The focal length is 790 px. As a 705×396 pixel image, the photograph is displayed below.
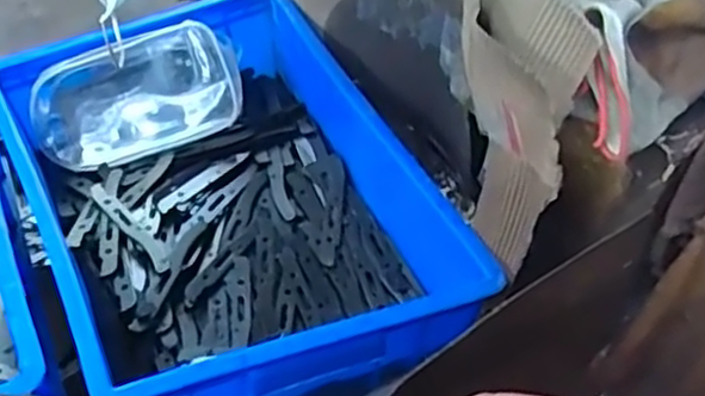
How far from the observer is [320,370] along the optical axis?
0.552 meters

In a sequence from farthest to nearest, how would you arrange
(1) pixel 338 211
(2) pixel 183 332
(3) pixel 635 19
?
(1) pixel 338 211
(2) pixel 183 332
(3) pixel 635 19

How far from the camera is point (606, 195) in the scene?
0.567 meters

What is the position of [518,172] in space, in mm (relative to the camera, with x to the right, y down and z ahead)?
(113, -18, 545)

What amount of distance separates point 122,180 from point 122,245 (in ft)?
0.245

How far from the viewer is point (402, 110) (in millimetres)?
747

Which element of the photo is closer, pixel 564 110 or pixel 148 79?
pixel 564 110

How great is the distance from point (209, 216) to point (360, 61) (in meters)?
0.204

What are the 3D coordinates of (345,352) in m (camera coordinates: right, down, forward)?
(-0.005, 0.108, 0.549)

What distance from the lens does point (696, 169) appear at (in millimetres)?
511

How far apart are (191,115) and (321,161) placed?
0.437 ft

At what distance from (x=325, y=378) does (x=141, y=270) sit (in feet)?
0.673

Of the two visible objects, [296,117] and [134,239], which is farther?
[296,117]

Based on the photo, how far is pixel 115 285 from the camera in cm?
64.2

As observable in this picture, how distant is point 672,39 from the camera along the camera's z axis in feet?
1.662

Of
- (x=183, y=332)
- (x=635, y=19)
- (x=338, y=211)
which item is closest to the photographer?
(x=635, y=19)

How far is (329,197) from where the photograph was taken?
2.387 feet

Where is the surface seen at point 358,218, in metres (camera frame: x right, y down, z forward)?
(0.005, 0.019, 0.715)

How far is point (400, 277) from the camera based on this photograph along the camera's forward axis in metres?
0.688

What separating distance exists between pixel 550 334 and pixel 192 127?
41.1cm

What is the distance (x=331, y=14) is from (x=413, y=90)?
0.353 ft

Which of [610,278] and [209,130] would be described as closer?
[610,278]

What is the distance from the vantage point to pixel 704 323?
19.83 inches
